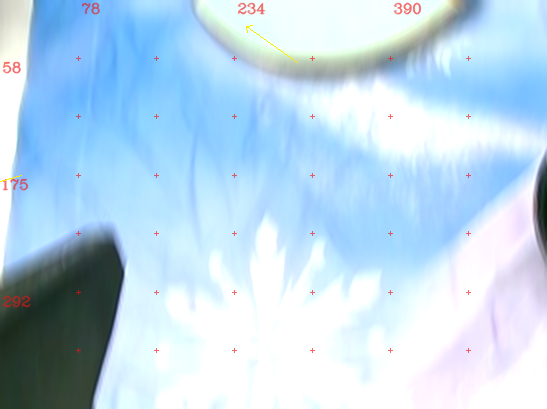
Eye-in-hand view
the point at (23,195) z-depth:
47 centimeters
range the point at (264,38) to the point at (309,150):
7 centimeters
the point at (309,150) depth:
41 centimeters
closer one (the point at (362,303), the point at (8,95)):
The point at (362,303)
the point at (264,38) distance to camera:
43 centimeters
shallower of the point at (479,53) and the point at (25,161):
The point at (479,53)
